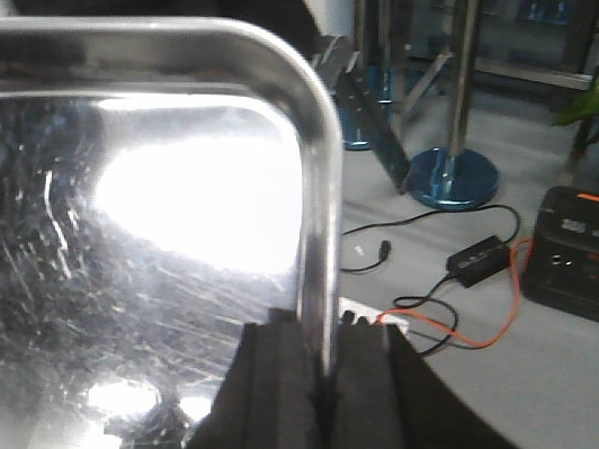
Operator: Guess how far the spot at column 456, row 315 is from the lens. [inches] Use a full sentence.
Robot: As far as I can tell, the spot at column 456, row 315 is 54.3in from the camera.
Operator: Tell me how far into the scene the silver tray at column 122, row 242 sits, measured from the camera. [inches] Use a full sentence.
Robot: In camera coordinates, the silver tray at column 122, row 242 has a depth of 7.2in.
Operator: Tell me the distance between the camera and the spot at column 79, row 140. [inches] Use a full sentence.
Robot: Measured from the camera, the spot at column 79, row 140 is 7.4in away.
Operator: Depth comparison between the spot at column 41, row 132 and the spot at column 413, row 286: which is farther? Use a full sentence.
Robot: Of the spot at column 41, row 132 and the spot at column 413, row 286, the one farther from the camera is the spot at column 413, row 286.
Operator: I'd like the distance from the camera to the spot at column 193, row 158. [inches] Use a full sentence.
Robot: The camera sees the spot at column 193, row 158 at a depth of 7.1in.
